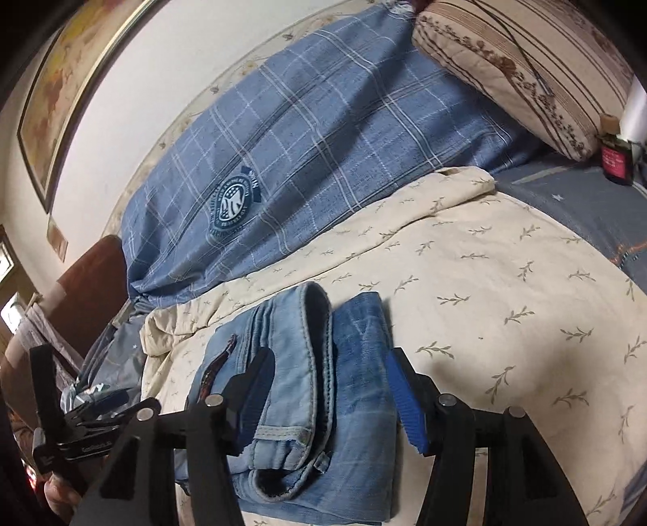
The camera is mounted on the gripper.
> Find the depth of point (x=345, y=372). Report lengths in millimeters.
178 millimeters
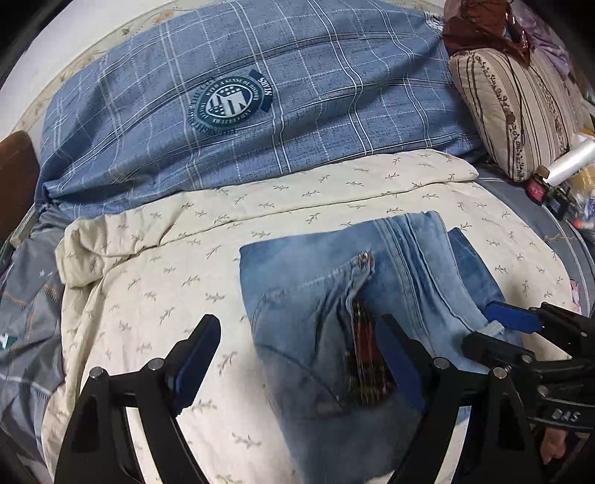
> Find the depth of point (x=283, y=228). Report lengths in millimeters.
306 millimeters
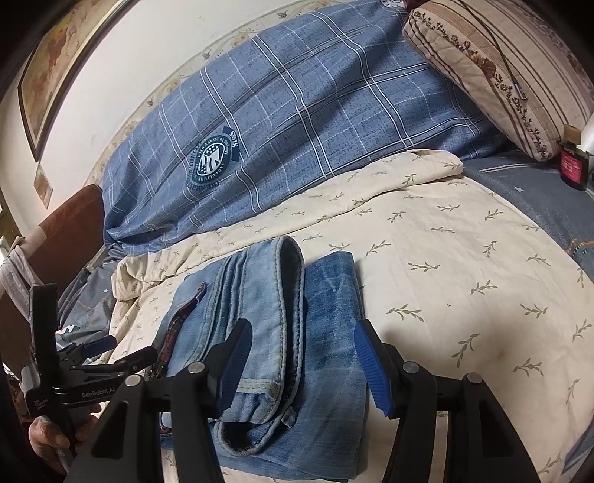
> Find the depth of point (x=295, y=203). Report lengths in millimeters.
395 millimeters
